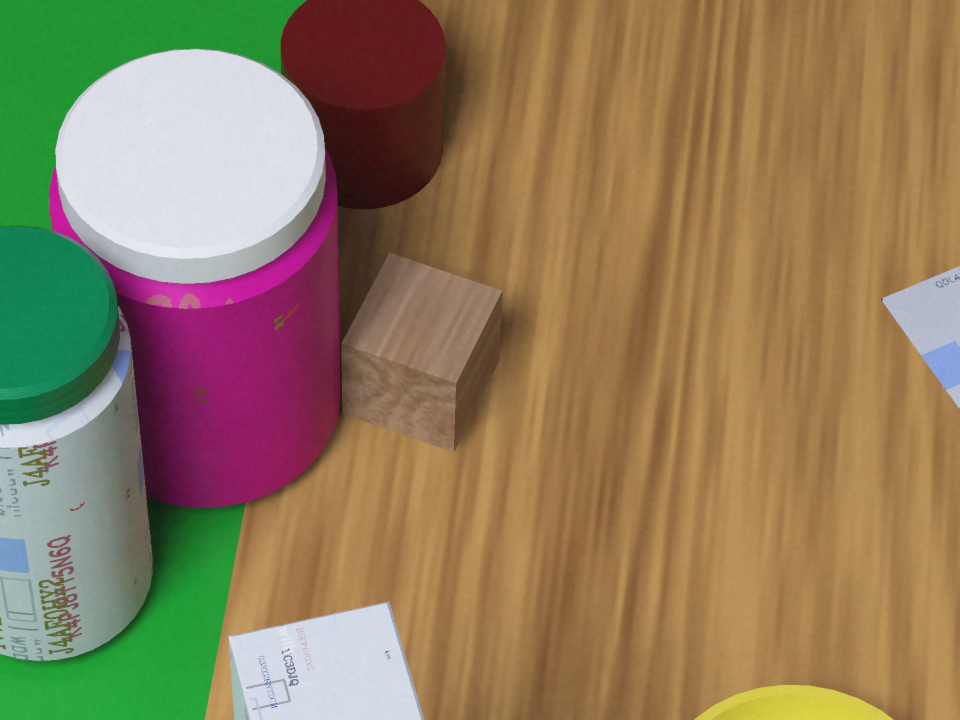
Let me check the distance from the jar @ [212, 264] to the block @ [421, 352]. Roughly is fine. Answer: 104 mm
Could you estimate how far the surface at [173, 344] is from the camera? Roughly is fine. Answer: 933 mm
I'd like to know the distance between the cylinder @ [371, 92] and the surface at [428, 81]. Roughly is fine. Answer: 18 mm
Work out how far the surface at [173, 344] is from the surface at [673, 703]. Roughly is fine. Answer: 175 mm
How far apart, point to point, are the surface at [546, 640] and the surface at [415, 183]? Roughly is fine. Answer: 165 mm
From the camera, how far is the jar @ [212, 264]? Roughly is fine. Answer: 910 mm
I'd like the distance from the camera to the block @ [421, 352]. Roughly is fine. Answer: 996 mm
